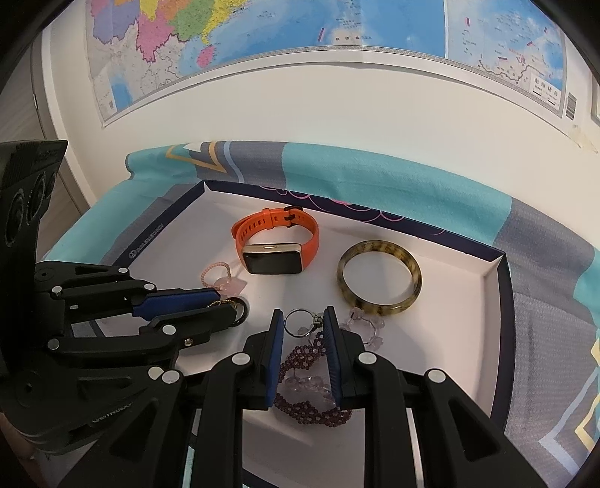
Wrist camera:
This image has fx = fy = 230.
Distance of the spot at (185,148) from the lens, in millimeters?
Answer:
I'd say 300 millimeters.
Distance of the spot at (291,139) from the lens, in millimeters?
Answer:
I'd say 243 millimeters.
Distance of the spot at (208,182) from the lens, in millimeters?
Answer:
I'd say 227 millimeters.
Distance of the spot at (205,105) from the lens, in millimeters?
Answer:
I'd say 251 millimeters.
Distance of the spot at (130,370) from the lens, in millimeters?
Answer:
I'd say 64 millimeters.
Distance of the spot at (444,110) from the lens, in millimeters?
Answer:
I'd say 147 millimeters.
